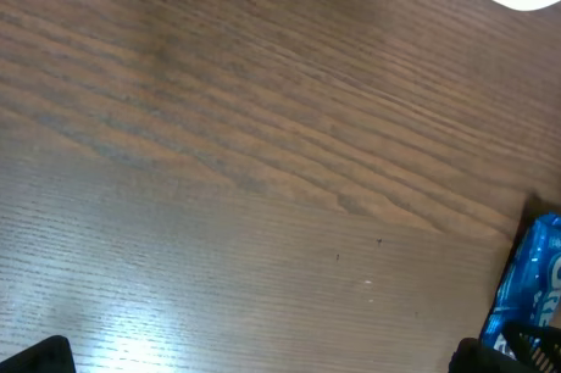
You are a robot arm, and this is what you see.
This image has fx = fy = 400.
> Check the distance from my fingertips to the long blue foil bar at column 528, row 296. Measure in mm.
About 354 mm straight-line.
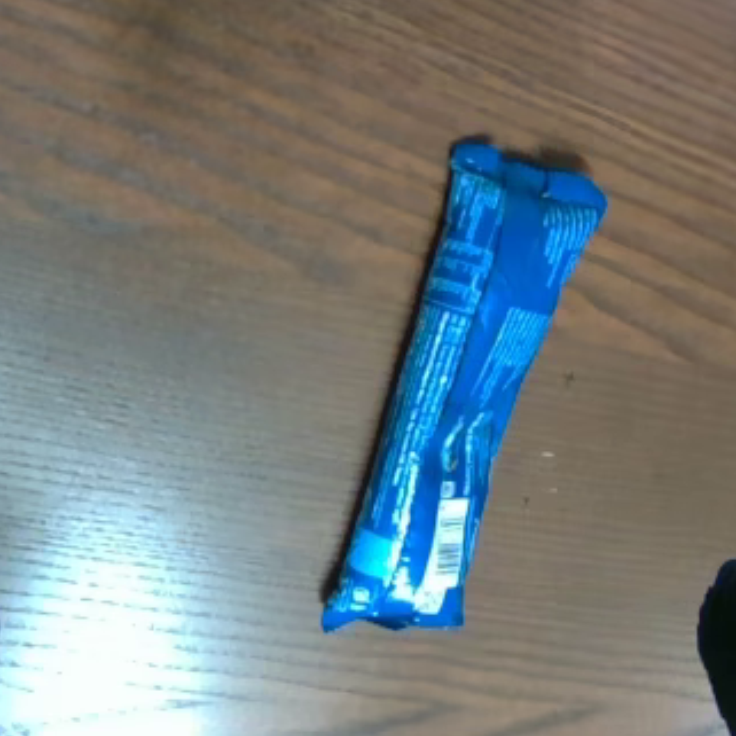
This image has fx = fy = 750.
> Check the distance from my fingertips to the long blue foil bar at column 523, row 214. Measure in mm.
About 202 mm straight-line.
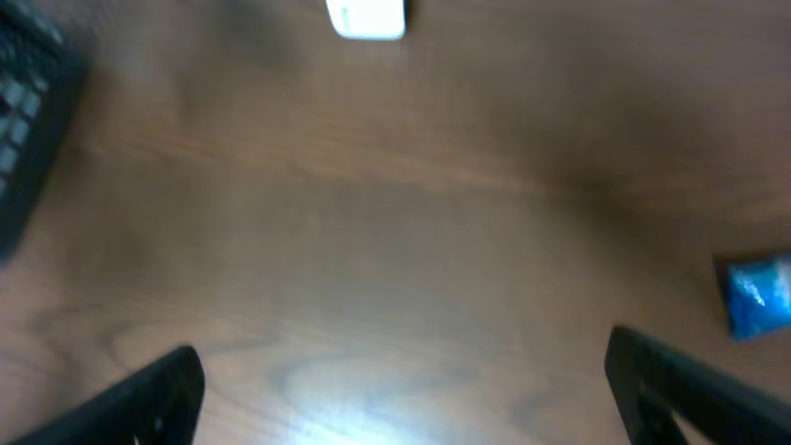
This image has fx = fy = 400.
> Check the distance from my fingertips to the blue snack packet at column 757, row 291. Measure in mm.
About 384 mm straight-line.
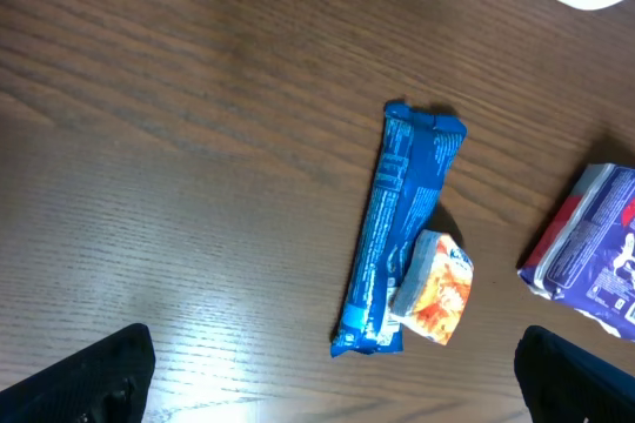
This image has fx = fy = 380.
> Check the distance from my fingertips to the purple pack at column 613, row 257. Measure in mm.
About 320 mm straight-line.
